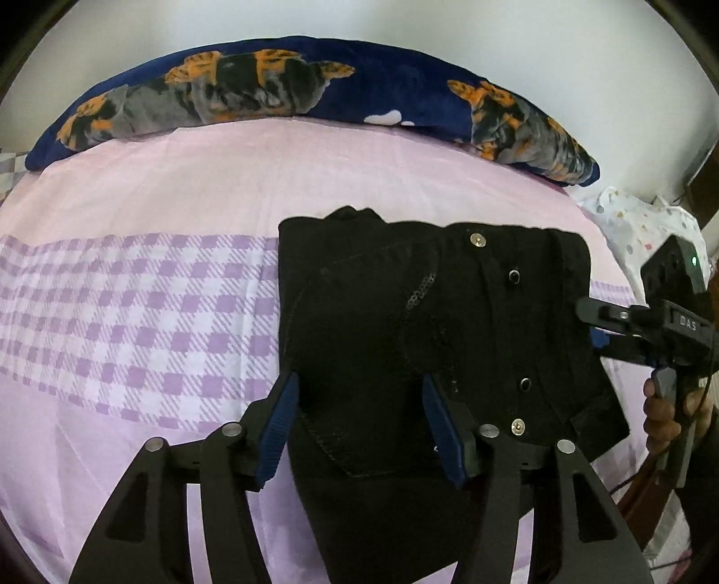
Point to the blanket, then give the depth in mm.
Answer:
(382, 85), 268 mm

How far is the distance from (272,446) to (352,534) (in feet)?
0.201

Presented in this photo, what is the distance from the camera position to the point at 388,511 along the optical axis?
96mm

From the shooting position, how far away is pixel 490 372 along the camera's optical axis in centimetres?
13.3

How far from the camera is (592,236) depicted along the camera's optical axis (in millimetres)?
411

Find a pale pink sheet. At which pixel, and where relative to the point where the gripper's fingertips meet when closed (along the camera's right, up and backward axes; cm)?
[224,179], offset (-12.6, 14.9, -8.4)

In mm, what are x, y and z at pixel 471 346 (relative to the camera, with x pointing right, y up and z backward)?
(58, -23, -135)

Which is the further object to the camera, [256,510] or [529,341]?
[529,341]

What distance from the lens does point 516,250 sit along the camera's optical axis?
0.528 feet

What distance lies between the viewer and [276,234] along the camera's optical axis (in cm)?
19.6

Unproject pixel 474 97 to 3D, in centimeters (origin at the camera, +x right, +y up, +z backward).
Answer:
(16.3, 29.5, -28.9)

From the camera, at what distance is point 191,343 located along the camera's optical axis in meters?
0.140

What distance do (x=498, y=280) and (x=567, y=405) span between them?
9.8 cm

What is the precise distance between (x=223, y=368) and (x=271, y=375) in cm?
2.8

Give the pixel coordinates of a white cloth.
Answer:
(647, 224)

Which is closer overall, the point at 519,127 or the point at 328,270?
the point at 328,270

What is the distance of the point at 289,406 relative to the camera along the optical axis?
10.2 cm

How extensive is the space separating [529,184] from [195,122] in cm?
54.2

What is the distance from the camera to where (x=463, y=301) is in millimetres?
142

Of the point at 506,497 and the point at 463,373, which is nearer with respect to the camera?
the point at 506,497
